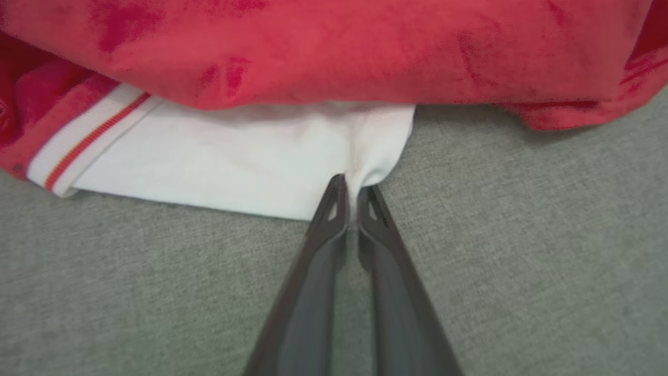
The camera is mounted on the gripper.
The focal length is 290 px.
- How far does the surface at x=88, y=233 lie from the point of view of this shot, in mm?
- 96 mm or so.
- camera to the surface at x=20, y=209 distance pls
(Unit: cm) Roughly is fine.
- The depth is 10 cm.
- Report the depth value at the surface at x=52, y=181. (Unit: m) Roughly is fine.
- Approximately 0.10 m.
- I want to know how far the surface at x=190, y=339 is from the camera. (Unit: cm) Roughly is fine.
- I'd say 9 cm.
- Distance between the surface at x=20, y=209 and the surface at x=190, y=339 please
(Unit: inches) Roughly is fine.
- About 3 in.
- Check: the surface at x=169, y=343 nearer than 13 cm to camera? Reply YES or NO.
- YES
